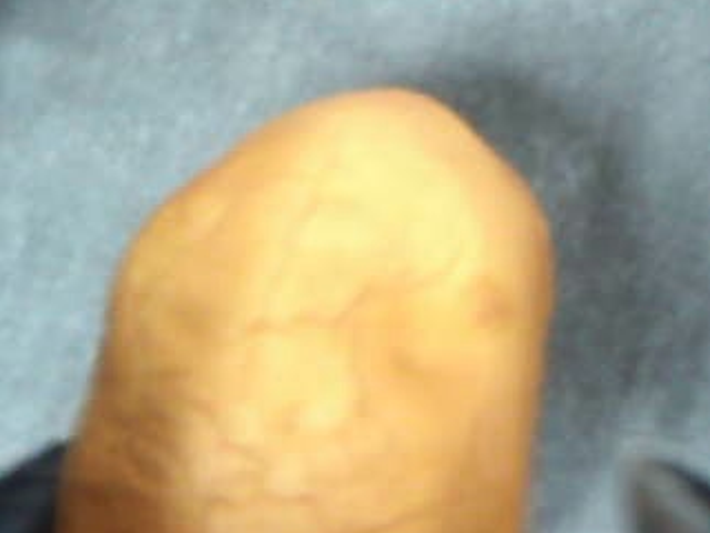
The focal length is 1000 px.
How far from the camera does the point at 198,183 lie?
118mm

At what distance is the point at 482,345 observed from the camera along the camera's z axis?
0.104 metres

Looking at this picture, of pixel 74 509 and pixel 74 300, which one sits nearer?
pixel 74 509

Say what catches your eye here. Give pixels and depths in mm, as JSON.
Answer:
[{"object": "potato", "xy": [305, 431], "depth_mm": 101}]

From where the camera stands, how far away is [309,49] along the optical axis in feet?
0.519

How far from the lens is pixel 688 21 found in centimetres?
15.2

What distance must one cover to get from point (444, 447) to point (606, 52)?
78 millimetres

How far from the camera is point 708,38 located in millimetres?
151

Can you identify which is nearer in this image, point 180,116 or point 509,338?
point 509,338

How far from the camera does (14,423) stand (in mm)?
161

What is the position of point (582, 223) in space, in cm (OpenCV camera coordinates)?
(3.5, -0.7, 15.2)

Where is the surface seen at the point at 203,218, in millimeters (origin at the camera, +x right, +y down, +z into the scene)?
(-17, -5, 111)

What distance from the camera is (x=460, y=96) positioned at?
15.5 centimetres

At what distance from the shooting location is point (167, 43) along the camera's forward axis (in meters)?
0.161

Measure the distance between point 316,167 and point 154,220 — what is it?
0.069ft

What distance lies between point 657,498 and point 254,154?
0.064 metres
